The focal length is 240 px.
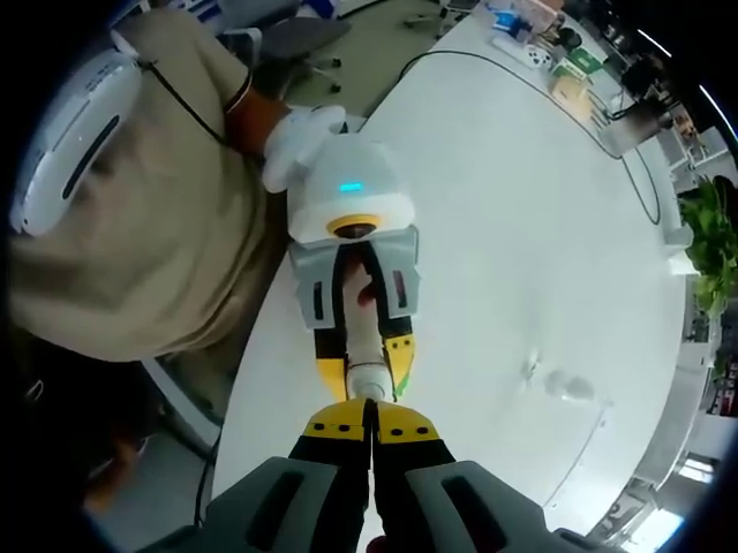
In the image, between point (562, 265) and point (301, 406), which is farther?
point (562, 265)

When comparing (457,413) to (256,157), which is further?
(256,157)

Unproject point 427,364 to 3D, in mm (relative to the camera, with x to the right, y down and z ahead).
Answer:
(50, 82, 236)

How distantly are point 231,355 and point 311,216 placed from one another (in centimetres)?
24.9

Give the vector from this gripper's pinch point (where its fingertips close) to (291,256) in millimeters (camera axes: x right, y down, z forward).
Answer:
(-75, -76, 41)

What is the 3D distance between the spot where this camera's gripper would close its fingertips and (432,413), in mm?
142

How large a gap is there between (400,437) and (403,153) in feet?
0.891

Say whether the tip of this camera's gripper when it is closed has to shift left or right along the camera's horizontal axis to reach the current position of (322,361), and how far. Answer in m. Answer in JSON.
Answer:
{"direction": "left", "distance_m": 0.051}

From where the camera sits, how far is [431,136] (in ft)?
0.848

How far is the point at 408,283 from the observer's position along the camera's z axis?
17.0 cm

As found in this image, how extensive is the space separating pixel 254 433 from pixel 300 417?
0.065m

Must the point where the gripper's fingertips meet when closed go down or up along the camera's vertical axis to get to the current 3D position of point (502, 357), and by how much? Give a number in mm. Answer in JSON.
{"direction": "down", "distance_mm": 28}

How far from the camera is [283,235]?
268 mm

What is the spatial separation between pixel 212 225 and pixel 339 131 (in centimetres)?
18.4

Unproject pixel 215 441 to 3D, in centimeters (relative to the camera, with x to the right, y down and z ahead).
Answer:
(-24.2, 23.4, 24.5)

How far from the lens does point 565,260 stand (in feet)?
0.872

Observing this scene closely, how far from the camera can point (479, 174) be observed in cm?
26.0

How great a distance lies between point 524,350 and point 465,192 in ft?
0.654

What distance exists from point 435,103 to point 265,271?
314 mm

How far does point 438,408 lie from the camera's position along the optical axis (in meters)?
0.234

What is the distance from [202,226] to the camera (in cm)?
20.2

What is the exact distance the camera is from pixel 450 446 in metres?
0.231

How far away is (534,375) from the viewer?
0.812ft

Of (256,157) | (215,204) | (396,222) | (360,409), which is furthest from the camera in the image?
(256,157)

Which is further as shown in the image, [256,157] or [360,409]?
[256,157]

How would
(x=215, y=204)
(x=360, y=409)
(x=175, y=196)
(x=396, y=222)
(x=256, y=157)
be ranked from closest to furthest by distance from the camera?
(x=360, y=409)
(x=396, y=222)
(x=175, y=196)
(x=215, y=204)
(x=256, y=157)

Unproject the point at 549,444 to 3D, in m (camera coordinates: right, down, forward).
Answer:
(0.259, 0.243, 0.243)
